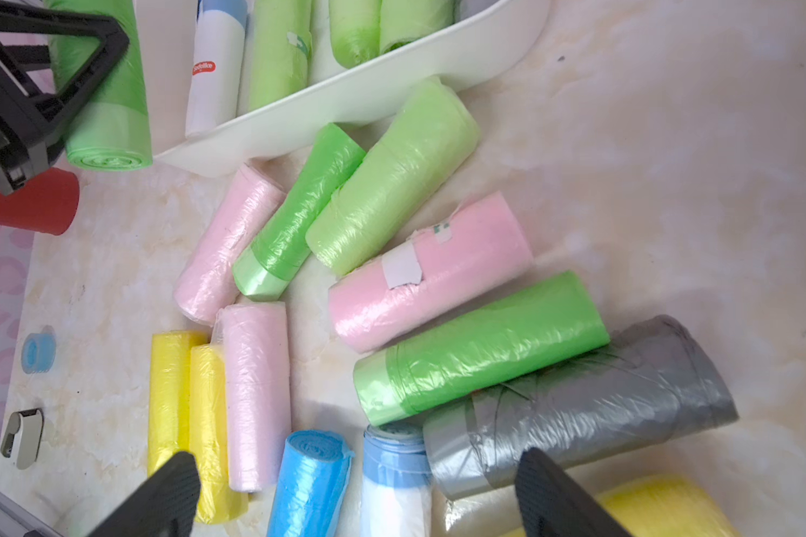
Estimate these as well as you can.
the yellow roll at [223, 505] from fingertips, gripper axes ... 10.2 cm left, 19.9 cm down and 11.5 cm forward.
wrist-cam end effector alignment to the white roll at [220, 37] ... 12.9 cm left and 11.4 cm up.
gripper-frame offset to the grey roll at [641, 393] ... 13.8 cm right, 4.1 cm down and 6.8 cm forward.
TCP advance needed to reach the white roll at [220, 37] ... 34.2 cm.
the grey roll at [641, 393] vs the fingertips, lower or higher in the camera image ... Higher.
